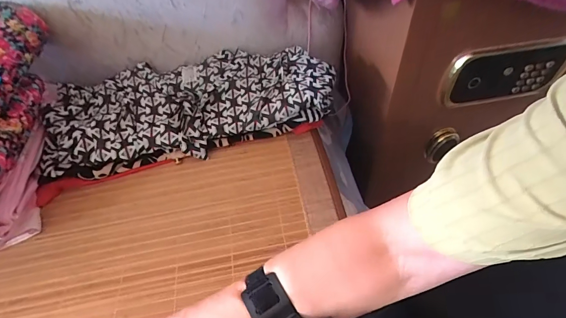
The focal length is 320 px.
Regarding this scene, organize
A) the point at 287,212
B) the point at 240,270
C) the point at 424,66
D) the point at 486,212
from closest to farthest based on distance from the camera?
1. the point at 486,212
2. the point at 240,270
3. the point at 287,212
4. the point at 424,66

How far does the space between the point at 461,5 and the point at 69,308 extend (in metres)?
0.669

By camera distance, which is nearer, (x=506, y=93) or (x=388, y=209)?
(x=388, y=209)

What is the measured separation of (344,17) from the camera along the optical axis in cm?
65.0

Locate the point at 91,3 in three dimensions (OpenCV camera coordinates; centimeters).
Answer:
(-31.8, -25.9, 54.0)

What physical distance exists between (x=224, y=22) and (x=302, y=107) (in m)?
0.233

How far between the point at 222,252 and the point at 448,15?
0.478 m

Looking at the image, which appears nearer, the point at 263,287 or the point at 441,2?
the point at 263,287

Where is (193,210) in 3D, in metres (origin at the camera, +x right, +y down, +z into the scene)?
(-0.130, 0.074, 0.471)

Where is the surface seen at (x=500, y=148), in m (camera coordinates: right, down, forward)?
(0.146, -0.007, 0.217)

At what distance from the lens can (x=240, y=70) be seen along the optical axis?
0.606 meters

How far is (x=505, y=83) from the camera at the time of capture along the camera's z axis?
612mm

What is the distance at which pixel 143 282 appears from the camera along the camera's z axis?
1.335ft

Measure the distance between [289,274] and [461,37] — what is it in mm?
475

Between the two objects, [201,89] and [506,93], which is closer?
[201,89]

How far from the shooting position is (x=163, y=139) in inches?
19.96

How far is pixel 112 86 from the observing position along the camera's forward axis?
0.583 meters

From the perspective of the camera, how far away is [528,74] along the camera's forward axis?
0.605 metres

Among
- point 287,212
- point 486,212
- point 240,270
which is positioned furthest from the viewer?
point 287,212

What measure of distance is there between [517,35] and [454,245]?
489 mm

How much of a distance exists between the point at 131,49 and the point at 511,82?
724 millimetres

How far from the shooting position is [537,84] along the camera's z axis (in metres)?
0.625

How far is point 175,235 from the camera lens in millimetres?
448
